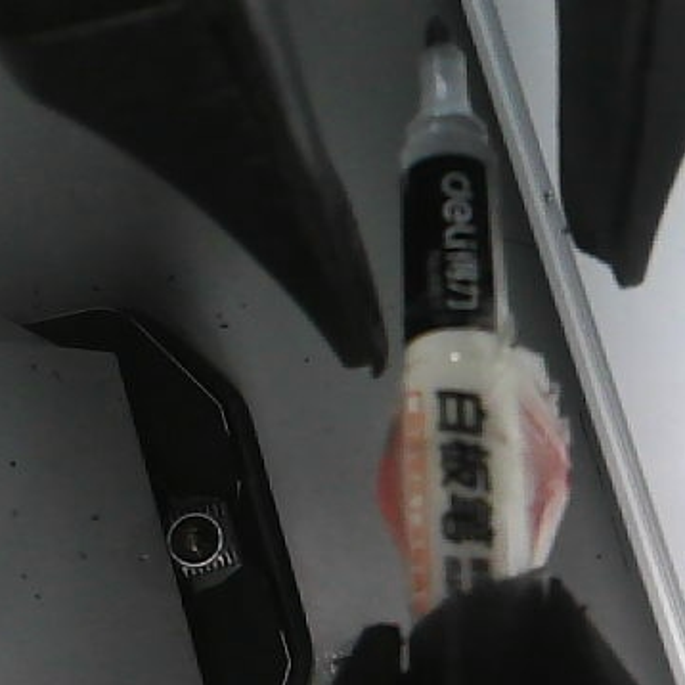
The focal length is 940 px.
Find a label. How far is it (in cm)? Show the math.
Pixel: (448, 259)
Edges: (404, 248), (490, 244)
Size in pixels = √((490 − 404)² + (248 − 244)²) = 86 px
Actual size ≈ 1.2 cm
Depth = focal length × actual size / size in pixels = 940 × 1.2 / 86 = 13.1 cm
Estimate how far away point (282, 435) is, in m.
1.09
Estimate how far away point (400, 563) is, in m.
1.08
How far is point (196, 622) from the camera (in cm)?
89.2
